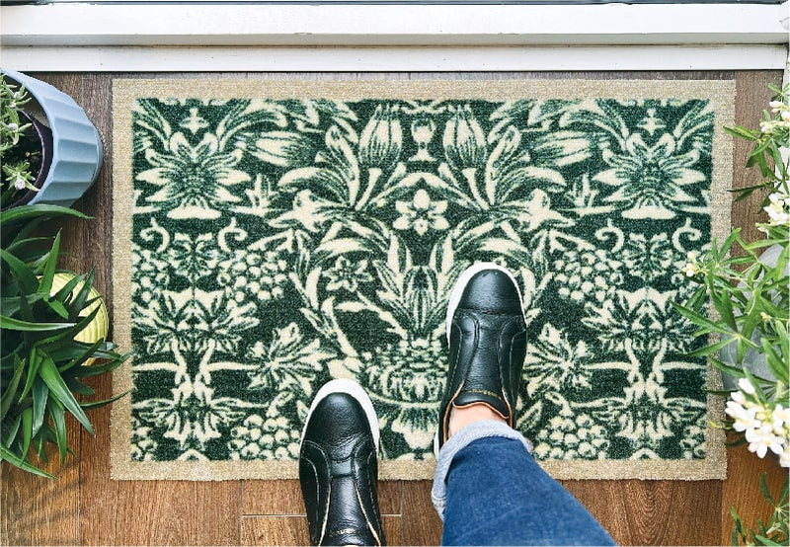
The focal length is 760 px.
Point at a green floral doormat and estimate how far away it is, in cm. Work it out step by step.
Position in the image: (384, 258)
Edges: (118, 273), (725, 228)
Apparent size = sqrt((725 - 118)^2 + (273 - 228)^2) = 609 px
Actual size ≈ 77.7 cm
Distance = focal length * actual size / apparent size = 760 * 77.7 / 609 = 97.0 cm
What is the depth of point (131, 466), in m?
0.971
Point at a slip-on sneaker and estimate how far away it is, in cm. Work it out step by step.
Position in the image: (484, 344)
Edges: (436, 452), (492, 263)
Apparent size = sqrt((492 - 436)^2 + (452 - 263)^2) = 197 px
Actual size ≈ 24.9 cm
Distance = focal length * actual size / apparent size = 760 * 24.9 / 197 = 96.1 cm
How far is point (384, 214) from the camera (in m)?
0.963
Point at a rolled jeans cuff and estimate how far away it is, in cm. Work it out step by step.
Position in the image: (461, 444)
Edges: (431, 491), (501, 422)
Apparent size = sqrt((501 - 431)^2 + (491 - 422)^2) = 98 px
Actual size ≈ 11.5 cm
Distance = focal length * actual size / apparent size = 760 * 11.5 / 98 = 89.2 cm
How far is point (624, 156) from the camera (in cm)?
96.5
